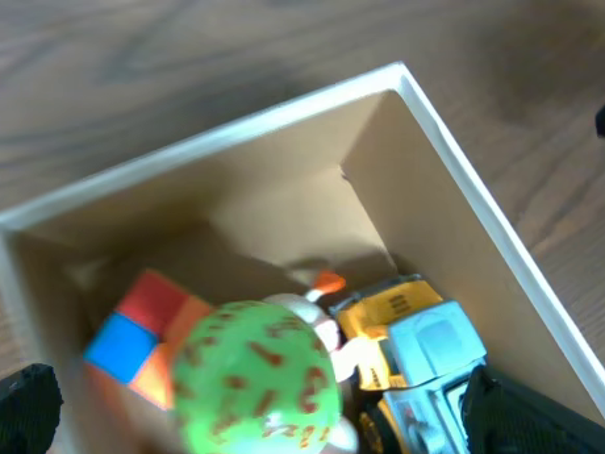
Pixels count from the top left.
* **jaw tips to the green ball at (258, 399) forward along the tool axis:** 1.2 inches
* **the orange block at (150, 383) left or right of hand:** left
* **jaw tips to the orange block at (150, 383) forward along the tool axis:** 2.7 inches
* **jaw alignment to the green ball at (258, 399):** right by 0.1 inches and down by 1.4 inches
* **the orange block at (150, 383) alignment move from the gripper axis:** left by 1.8 inches and down by 2.6 inches
